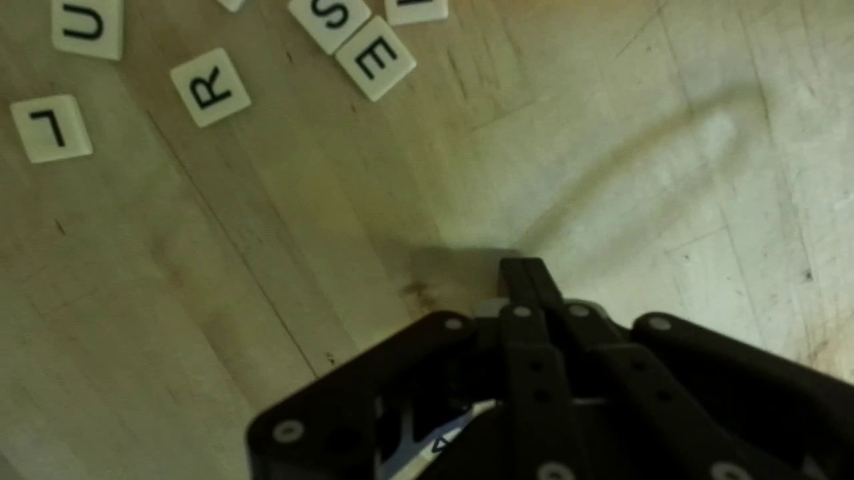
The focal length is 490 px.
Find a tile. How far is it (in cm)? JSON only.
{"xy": [205, 79], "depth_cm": 15.1}
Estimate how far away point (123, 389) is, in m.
0.181
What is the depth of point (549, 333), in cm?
12.5
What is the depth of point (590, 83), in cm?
16.0
